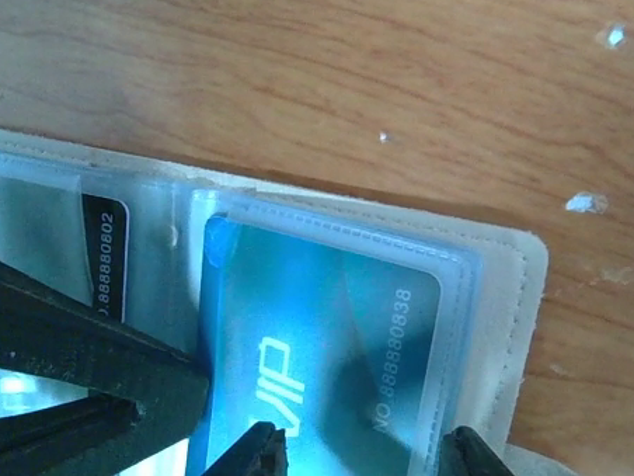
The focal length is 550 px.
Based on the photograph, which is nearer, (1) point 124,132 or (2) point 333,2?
(2) point 333,2

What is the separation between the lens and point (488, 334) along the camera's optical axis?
95 millimetres

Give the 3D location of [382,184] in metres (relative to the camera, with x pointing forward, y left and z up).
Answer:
(0.106, -0.013, 0.010)

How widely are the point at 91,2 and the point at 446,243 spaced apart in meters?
0.098

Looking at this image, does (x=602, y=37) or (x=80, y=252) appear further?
(x=80, y=252)

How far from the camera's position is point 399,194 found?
0.105m

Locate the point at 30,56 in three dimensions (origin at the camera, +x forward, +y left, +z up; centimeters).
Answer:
(14.0, 6.9, 4.4)

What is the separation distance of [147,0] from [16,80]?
44 millimetres

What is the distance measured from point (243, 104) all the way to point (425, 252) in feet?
0.165

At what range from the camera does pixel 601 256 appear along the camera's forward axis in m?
0.091

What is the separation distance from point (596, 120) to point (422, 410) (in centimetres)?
5.9

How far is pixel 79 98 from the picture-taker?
13.5 cm

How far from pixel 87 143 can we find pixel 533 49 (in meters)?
0.102

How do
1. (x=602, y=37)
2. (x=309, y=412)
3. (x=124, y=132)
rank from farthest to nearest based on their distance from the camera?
(x=124, y=132)
(x=309, y=412)
(x=602, y=37)

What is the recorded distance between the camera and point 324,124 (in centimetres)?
11.0

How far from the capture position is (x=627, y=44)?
0.086m

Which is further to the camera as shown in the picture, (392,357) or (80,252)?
(80,252)

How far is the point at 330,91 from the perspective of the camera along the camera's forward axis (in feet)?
0.356

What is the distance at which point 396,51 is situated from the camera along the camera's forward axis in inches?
4.03

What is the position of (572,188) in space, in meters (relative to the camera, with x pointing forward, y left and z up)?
(0.092, -0.044, 0.009)

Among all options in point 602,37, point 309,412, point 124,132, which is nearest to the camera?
point 602,37

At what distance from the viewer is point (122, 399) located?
11.5 centimetres

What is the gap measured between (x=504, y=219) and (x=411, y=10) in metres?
0.042
